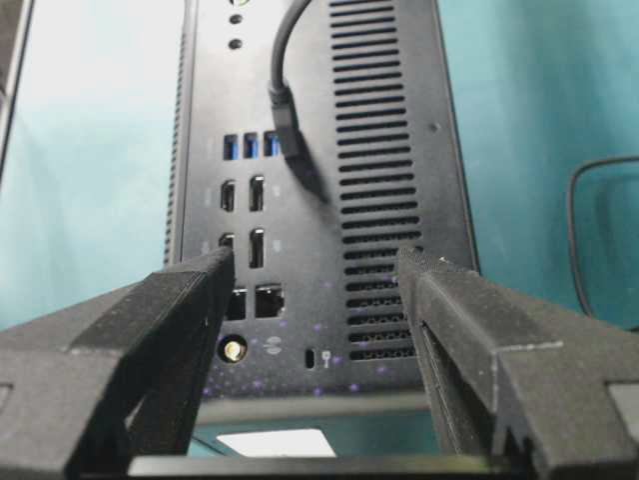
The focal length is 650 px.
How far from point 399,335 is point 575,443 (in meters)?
0.15

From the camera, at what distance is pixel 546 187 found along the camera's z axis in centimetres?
43.9

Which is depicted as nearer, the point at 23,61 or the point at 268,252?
the point at 268,252

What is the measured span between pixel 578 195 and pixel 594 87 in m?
0.09

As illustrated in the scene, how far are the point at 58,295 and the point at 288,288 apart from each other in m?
0.27

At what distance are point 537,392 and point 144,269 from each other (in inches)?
15.53

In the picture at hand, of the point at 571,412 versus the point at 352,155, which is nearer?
the point at 571,412

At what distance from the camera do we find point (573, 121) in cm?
45.7

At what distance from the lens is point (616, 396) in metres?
0.08

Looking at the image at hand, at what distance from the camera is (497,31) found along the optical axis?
49.4cm

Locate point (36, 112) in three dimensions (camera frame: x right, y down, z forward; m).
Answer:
(-0.221, -0.108, 0.512)

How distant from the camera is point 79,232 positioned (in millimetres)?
462

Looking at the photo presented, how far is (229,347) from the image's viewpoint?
22.7cm

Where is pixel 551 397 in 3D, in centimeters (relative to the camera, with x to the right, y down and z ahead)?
(2.8, 1.7, 7.6)

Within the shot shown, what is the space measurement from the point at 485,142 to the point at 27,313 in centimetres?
33.8

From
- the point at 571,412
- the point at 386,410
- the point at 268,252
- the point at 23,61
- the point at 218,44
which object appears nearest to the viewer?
the point at 571,412

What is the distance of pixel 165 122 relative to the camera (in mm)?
493

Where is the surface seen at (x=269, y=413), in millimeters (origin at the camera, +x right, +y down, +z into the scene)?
(-16, 55, 220)

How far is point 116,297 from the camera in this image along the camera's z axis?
108 millimetres

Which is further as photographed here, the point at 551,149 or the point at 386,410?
the point at 551,149

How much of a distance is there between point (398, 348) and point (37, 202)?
35.4cm

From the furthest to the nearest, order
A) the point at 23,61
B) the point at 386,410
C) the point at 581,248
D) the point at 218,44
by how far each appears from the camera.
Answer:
1. the point at 23,61
2. the point at 581,248
3. the point at 218,44
4. the point at 386,410

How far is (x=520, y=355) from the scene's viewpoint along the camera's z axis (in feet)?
0.28
